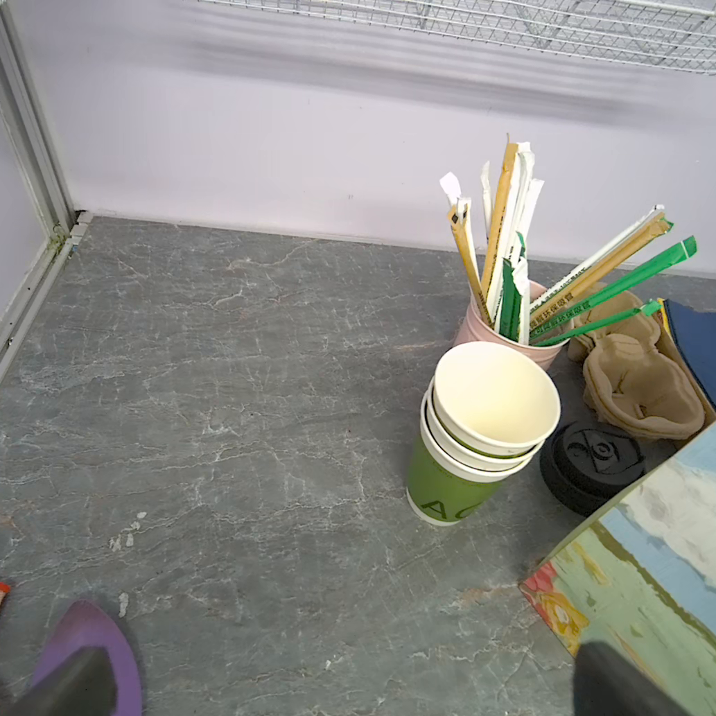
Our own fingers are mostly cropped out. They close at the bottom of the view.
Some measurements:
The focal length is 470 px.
Left of the end effector or right of it, where's the purple trowel?
Answer: Left.
Determine if the end effector, advanced 10 cm along its pointing direction, would still be short of the purple trowel. Reply YES or NO.
Answer: YES.
